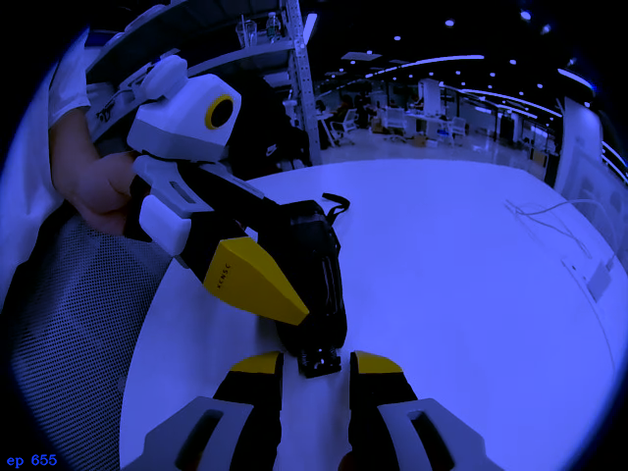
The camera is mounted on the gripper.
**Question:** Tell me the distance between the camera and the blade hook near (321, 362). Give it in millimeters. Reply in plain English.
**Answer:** The distance from the camera to the blade hook near (321, 362) comes out to 121 mm.

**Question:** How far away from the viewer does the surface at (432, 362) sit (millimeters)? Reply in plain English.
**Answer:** The range from the camera to the surface at (432, 362) is 117 mm.

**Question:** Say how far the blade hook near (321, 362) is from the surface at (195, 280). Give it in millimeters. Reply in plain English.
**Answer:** The real-world distance between the blade hook near (321, 362) and the surface at (195, 280) is approximately 185 mm.

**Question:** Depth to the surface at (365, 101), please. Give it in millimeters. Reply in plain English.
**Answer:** The depth at the surface at (365, 101) is 4222 mm.

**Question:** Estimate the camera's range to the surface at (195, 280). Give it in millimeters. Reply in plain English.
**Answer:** Measured from the camera, the surface at (195, 280) is 222 mm away.

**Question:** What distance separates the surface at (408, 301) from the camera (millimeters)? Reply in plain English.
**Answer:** Looking through the camera, the surface at (408, 301) is about 164 mm away.

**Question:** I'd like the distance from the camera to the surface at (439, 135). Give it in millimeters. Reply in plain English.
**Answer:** The surface at (439, 135) has a depth from the camera of 3189 mm.

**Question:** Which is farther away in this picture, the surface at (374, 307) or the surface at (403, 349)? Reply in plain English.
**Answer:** Comparing the surface at (403, 349) and the surface at (374, 307), the more distant object is the surface at (374, 307).

